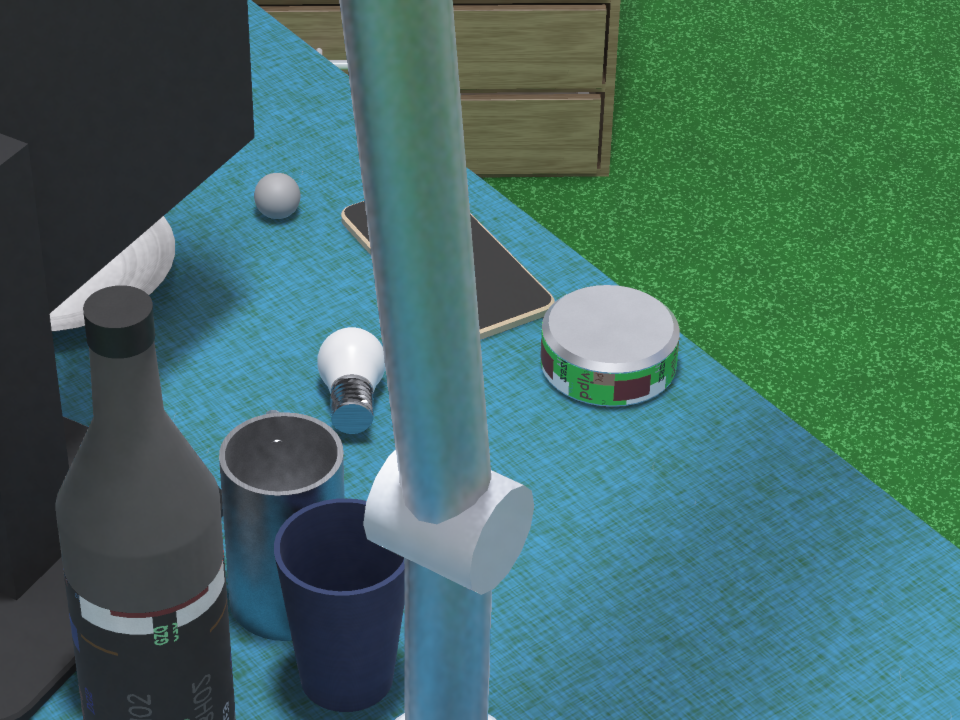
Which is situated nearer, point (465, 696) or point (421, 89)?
point (421, 89)

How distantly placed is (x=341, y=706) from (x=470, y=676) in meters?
0.14

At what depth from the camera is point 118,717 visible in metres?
1.13

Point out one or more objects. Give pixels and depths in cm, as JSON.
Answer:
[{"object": "bulb", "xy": [351, 376], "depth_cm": 139.8}, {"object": "mug", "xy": [262, 514], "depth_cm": 121.7}]

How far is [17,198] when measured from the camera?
1154mm

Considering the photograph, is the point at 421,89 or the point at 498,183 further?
the point at 498,183

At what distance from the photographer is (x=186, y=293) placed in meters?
1.51

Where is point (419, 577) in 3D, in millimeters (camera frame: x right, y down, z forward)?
(-28, 100, 1073)

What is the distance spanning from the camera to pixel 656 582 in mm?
1316

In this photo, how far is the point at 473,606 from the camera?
1.08m

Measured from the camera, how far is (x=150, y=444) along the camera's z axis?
3.438ft

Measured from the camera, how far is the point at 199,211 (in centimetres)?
158.0

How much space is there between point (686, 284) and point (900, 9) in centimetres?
70.9

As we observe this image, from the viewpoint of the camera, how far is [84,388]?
1.44 m

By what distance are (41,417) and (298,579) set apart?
0.18 meters

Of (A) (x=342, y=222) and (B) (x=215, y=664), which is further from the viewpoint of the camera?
(A) (x=342, y=222)

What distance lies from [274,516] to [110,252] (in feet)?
0.62

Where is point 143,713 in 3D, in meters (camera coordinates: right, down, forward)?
(-0.162, 0.170, 1.126)
